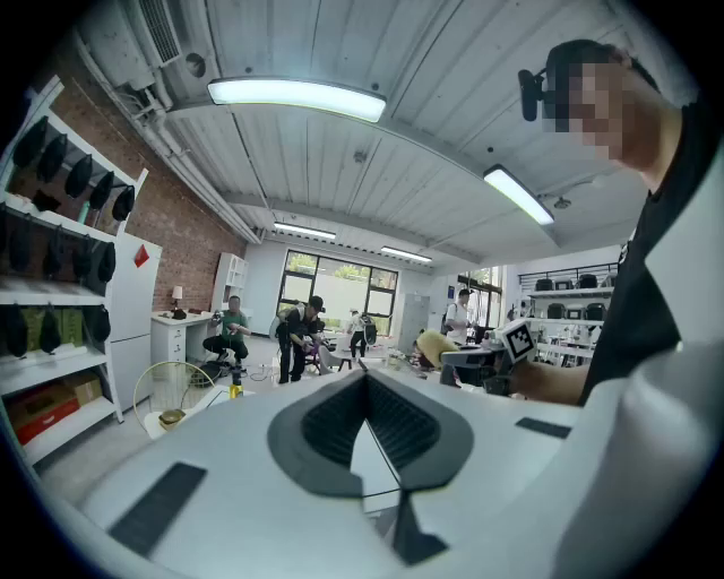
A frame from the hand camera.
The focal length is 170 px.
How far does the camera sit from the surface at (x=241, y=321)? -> 2.23 m
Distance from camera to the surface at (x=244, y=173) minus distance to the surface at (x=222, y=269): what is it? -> -0.86 m
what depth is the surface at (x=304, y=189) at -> 2.31 m
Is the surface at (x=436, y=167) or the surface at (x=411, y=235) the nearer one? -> the surface at (x=436, y=167)
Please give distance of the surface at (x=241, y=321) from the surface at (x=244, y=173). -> 2.23 m
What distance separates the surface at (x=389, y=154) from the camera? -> 1.54 m
